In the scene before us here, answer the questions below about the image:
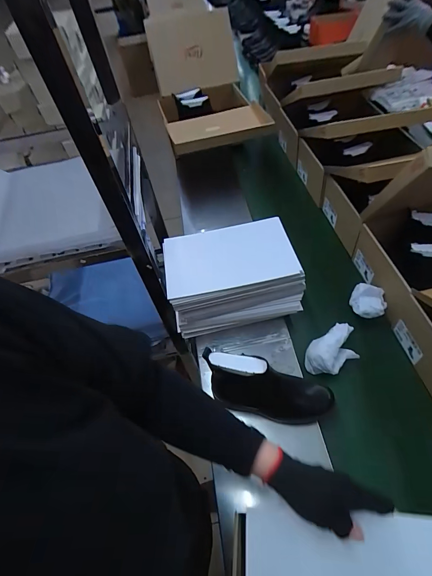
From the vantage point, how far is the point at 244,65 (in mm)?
2144

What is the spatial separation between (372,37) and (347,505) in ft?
5.60

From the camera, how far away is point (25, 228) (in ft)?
3.28

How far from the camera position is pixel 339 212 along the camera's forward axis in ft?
3.10

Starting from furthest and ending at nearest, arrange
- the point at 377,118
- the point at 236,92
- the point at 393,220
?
the point at 236,92, the point at 377,118, the point at 393,220

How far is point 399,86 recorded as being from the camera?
4.828ft

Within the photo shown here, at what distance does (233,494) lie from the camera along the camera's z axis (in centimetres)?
41.7

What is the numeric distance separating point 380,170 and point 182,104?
963 mm

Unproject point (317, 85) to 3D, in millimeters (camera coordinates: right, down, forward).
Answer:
(355, -662, 1106)

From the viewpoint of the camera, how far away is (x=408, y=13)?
47.20 inches

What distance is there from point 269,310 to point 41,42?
1.867 ft

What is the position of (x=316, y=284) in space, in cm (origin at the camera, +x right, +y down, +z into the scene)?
(36.6, 0.0, 105.0)

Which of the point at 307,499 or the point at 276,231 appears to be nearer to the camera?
the point at 307,499

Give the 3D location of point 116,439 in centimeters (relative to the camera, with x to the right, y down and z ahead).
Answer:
(-15.9, 25.1, 46.2)

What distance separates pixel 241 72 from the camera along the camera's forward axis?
2.20 meters

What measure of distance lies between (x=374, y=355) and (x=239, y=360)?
369 millimetres

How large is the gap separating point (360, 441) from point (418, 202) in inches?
23.20

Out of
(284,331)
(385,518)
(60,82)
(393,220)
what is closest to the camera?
(385,518)

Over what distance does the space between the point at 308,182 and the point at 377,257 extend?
512 mm

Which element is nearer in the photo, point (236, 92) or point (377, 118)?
point (377, 118)

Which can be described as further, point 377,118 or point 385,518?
point 377,118

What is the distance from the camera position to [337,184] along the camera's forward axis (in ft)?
2.99

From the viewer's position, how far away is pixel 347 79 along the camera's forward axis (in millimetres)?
1071
